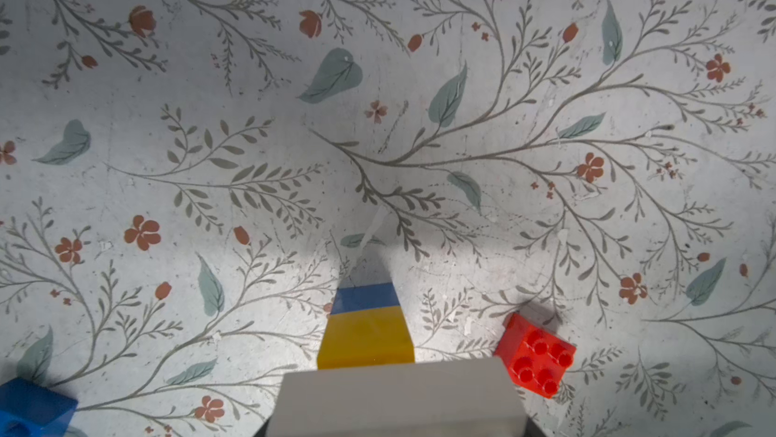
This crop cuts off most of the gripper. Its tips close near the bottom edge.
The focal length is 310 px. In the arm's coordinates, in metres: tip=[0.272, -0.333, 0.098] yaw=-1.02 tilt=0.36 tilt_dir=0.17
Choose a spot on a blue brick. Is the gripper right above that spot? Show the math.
Blue brick: at (367, 292)
Where the gripper would land: (395, 424)
Error right in the image ≈ -0.005 m
Error up in the image ≈ 0.018 m
Image right, in the arm's axes = (cos(yaw), sin(yaw)) = (cos(-1.02), sin(-1.02)) = (0.523, -0.852)
Image up, in the arm's axes = (-sin(yaw), cos(yaw)) = (0.852, 0.523)
Move = error right · image right + error up · image up = -0.005 · (0.523, -0.852) + 0.018 · (0.852, 0.523) = (0.013, 0.014) m
Goal = tip + move = (0.272, -0.333) + (0.013, 0.014) = (0.285, -0.319) m
Length of the move = √(0.013² + 0.014²) = 0.019 m
Lined up (within 0.02 m)? 0.019 < 0.02, so yes
